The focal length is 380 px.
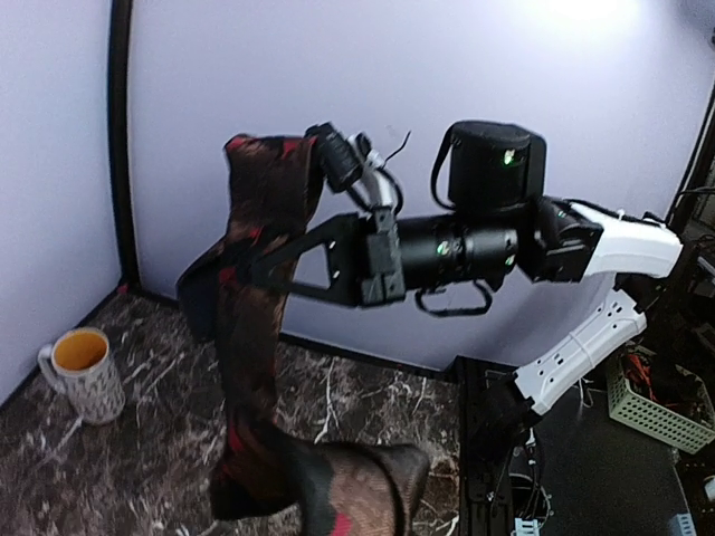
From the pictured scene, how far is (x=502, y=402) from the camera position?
465mm

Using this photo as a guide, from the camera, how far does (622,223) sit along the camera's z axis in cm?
31.7

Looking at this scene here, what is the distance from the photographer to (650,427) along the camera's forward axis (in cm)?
56.8

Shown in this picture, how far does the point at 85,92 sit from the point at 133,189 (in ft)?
0.763

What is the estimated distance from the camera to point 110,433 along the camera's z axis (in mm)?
448

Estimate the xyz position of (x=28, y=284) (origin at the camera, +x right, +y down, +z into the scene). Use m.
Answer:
(-0.527, 0.024, 0.480)

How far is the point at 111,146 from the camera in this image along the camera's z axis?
61.2cm

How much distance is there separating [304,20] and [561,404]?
814 mm

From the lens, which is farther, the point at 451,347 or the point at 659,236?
the point at 451,347

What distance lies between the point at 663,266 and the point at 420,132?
38.2cm

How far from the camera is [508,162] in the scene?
0.239m

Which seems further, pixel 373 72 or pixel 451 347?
pixel 451 347

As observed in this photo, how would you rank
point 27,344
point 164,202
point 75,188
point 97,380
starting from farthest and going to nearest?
point 164,202
point 75,188
point 27,344
point 97,380

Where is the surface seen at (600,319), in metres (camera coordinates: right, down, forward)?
(0.329, 0.066, 0.423)

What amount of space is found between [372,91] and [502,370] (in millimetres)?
574

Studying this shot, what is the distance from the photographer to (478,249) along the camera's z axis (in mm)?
274

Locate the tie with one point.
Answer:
[251,335]

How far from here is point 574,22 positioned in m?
0.405
